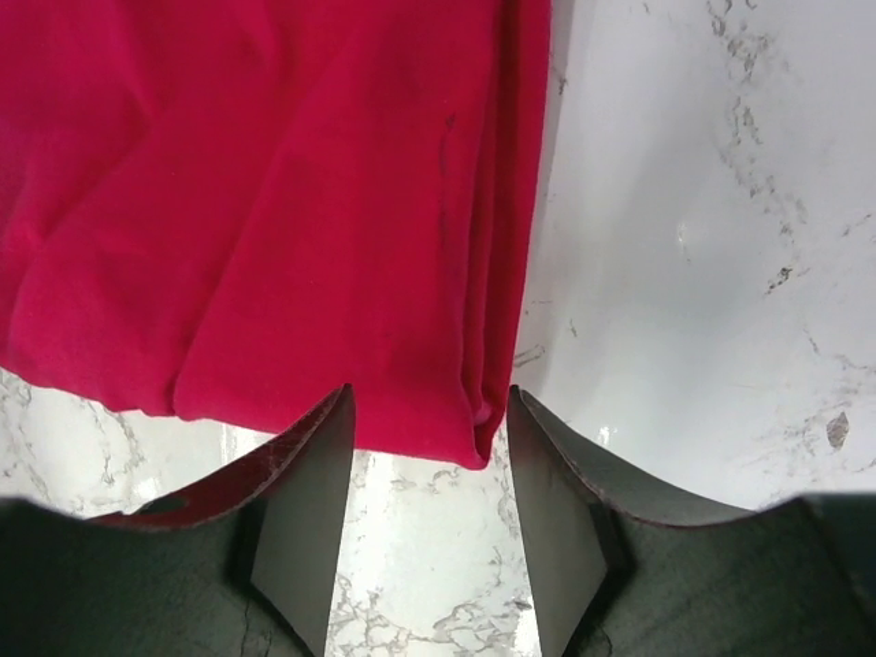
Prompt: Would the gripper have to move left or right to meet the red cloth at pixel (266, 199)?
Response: left

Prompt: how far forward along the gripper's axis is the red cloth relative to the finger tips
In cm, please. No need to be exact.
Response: about 6 cm

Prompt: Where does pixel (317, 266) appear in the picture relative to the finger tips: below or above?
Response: above

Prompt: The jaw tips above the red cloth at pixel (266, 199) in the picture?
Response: no

